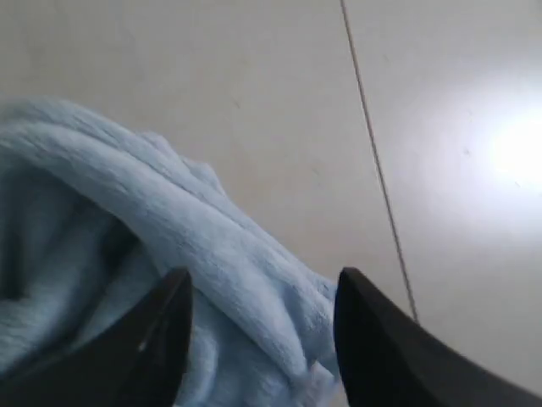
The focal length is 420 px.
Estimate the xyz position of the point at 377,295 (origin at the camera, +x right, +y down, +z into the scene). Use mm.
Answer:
(26, 26, 101)

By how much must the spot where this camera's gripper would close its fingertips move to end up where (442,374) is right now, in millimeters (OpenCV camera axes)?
(29, -1, -51)

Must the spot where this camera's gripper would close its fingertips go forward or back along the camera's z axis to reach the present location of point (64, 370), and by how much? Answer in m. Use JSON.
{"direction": "back", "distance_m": 0.053}

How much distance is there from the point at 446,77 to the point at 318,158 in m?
0.173

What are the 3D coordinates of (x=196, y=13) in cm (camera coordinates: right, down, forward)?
(-5.1, -12.1, 29.5)

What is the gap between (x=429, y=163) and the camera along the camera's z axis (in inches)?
14.87

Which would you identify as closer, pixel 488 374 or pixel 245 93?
pixel 488 374

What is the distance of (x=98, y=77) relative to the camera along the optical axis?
0.259 meters

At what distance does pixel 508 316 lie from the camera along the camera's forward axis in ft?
1.299

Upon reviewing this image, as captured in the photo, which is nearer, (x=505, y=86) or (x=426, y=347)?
(x=426, y=347)

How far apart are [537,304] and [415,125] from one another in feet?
0.731

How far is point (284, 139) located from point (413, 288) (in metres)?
0.164

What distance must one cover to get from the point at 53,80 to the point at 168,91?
6.8 cm

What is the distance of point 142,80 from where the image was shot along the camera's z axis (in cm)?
27.2

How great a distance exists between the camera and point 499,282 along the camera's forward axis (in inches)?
15.64

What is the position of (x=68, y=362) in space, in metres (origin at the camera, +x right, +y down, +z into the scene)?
(-0.034, 0.029, 0.070)

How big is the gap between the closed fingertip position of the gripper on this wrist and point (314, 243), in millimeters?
197

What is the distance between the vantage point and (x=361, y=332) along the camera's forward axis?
0.096m

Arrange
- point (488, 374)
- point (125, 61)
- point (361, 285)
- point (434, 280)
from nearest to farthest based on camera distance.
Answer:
point (488, 374)
point (361, 285)
point (125, 61)
point (434, 280)

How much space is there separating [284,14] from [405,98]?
13.1 cm

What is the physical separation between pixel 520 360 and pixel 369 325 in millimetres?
395

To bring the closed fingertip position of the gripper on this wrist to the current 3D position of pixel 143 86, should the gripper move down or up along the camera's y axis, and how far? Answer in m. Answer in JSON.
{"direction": "up", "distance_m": 0.097}

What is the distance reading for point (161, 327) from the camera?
0.278 ft

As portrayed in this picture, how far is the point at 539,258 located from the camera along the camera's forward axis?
16.94 inches

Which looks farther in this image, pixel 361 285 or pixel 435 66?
pixel 435 66

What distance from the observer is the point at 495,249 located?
40.3cm

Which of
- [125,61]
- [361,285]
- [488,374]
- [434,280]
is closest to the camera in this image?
[488,374]
